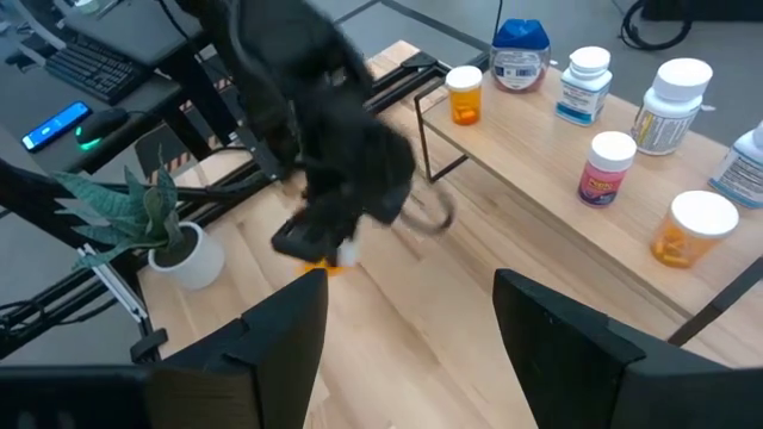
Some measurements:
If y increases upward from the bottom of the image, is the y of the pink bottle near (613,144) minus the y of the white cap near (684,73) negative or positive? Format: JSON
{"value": "negative"}
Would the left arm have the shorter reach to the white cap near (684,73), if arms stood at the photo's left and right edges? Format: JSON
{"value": "no"}
